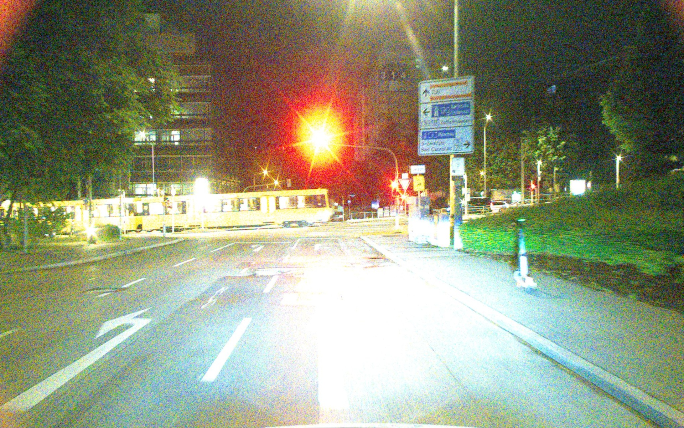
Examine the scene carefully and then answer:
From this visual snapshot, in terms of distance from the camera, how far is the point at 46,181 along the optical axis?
21420mm

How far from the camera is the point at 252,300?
389 inches

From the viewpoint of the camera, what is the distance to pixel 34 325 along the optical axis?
811cm

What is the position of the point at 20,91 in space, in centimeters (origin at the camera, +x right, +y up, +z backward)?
(-907, 313, -1595)

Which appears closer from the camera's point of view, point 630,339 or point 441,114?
point 630,339

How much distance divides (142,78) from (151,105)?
908mm

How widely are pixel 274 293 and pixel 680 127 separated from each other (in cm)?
3554

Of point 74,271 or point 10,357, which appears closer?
point 10,357

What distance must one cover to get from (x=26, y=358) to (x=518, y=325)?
5.79 metres

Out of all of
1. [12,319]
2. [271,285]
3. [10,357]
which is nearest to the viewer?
[10,357]

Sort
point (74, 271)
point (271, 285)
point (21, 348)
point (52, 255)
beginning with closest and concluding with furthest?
1. point (21, 348)
2. point (271, 285)
3. point (74, 271)
4. point (52, 255)

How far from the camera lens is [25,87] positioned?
16.1 meters

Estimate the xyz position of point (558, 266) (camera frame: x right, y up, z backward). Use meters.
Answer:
(4.63, -1.17, -12.61)

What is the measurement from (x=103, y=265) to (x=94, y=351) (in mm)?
12055

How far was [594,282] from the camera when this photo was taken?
415 inches

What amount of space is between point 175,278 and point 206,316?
5.59 m

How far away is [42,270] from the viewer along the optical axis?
54.2 ft

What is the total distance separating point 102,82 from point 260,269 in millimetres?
7610

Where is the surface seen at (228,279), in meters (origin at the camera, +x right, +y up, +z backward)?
(-2.78, -1.53, -13.39)

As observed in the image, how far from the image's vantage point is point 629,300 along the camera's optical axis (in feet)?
28.8

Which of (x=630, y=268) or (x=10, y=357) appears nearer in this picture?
(x=10, y=357)

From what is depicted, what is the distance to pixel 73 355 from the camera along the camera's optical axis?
6276 millimetres

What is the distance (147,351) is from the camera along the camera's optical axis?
20.9ft
